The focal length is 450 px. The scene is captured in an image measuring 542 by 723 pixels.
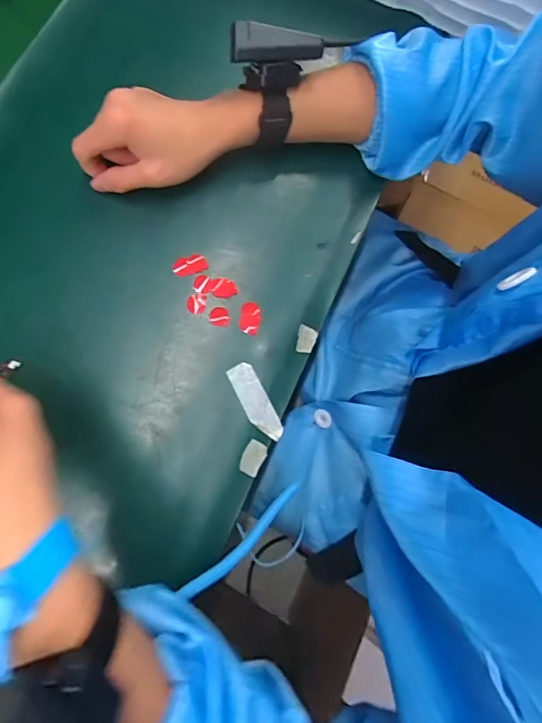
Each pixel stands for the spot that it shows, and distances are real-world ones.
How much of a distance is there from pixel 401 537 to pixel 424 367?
135mm

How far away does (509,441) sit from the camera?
1.143 ft

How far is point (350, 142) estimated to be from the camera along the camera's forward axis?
360 mm

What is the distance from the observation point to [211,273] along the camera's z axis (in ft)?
1.198

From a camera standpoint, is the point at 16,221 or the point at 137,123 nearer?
the point at 137,123

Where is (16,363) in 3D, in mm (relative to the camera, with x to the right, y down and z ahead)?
(-199, -5, 338)

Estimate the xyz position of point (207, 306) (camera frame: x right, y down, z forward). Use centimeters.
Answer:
(-5.5, -5.2, 36.5)

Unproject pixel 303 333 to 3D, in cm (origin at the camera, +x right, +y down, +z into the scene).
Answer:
(2.3, -3.1, 37.3)

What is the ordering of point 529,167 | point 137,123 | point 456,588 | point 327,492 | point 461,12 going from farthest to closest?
point 327,492 → point 461,12 → point 529,167 → point 137,123 → point 456,588

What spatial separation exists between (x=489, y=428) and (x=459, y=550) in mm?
116

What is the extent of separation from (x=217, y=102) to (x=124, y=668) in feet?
1.157

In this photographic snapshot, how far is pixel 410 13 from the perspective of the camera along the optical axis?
0.379 metres

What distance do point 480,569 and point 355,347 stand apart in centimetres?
28.0

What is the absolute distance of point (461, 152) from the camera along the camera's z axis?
35.8cm

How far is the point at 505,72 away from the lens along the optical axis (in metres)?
0.297

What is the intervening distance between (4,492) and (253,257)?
239 mm

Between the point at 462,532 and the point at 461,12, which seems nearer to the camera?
the point at 462,532

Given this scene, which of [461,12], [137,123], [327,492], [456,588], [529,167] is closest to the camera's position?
[456,588]

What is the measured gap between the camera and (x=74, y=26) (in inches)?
14.48

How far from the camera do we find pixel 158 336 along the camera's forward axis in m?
0.364

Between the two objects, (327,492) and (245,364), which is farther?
(327,492)

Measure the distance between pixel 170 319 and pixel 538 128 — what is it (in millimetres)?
308

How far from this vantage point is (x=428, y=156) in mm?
359
